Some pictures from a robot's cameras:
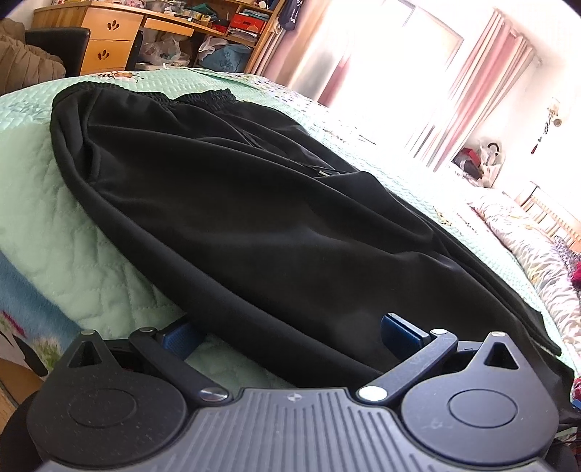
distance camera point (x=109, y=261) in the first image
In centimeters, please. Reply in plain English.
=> In camera coordinates, point (x=109, y=261) in the first image has a depth of 13cm.
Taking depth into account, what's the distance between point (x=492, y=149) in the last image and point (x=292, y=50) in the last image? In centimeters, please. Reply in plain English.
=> Measured point to point, point (x=492, y=149) in the last image and point (x=292, y=50) in the last image are 215cm apart.
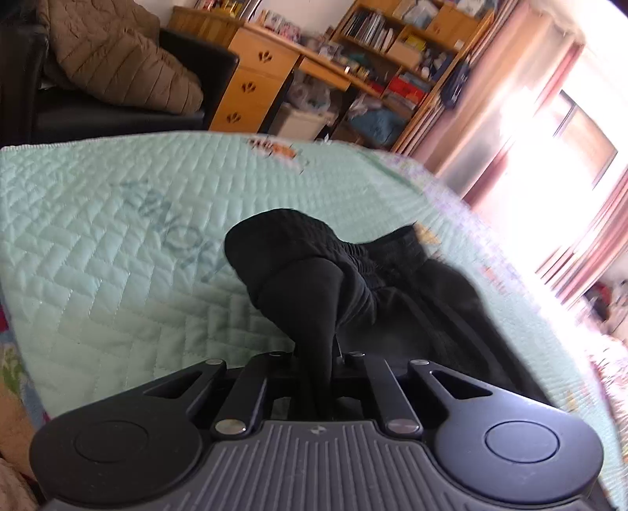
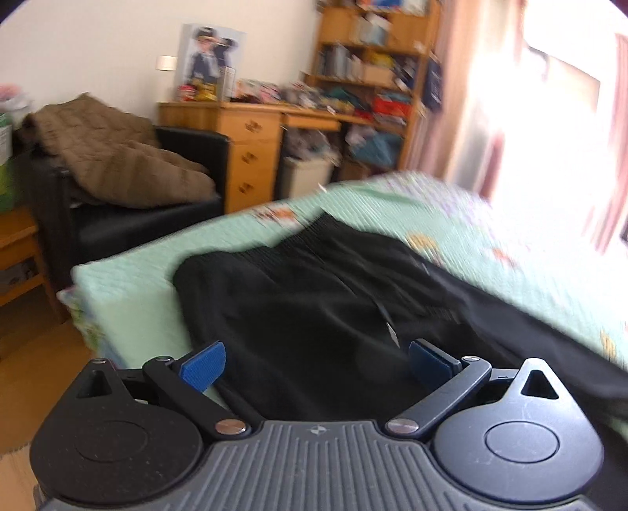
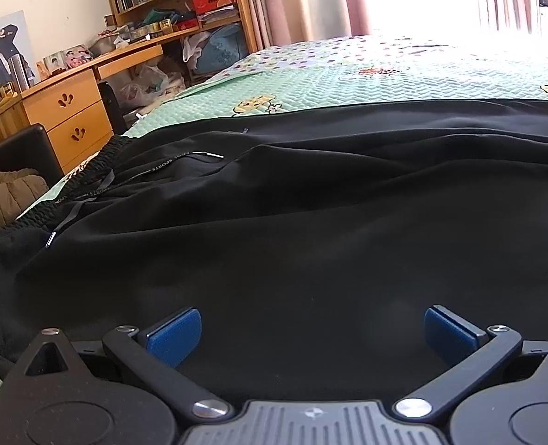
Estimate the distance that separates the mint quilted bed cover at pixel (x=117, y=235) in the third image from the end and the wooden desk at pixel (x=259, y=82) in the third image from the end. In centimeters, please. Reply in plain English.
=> The distance separating the mint quilted bed cover at pixel (x=117, y=235) in the third image from the end and the wooden desk at pixel (x=259, y=82) in the third image from the end is roughly 120cm.
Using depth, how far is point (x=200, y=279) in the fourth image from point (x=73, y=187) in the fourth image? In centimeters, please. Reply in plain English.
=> Straight-line distance, point (x=200, y=279) in the fourth image to point (x=73, y=187) in the fourth image: 29cm.
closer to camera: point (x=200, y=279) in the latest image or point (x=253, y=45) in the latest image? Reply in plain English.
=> Depth-wise, of point (x=200, y=279) in the latest image and point (x=253, y=45) in the latest image, the nearer is point (x=200, y=279) in the latest image.
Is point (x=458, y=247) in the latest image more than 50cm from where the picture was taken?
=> no
